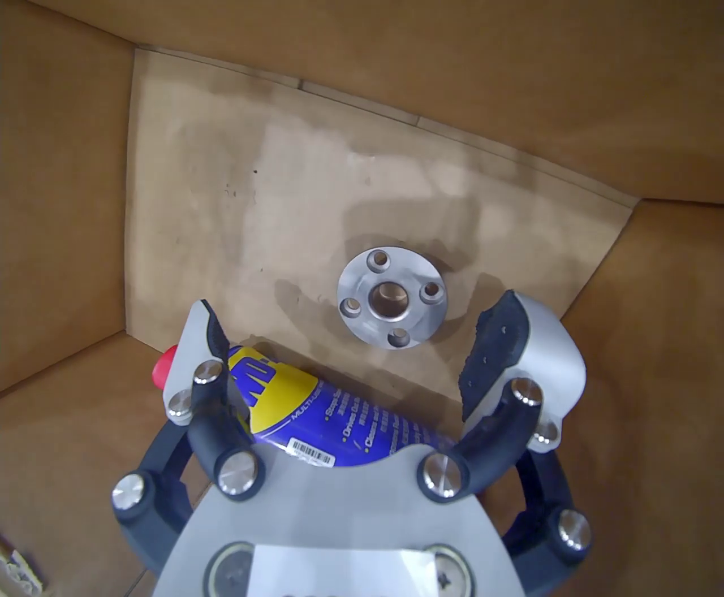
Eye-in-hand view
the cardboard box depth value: 15 centimeters.
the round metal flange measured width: 6 centimeters.
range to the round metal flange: 14 centimeters.
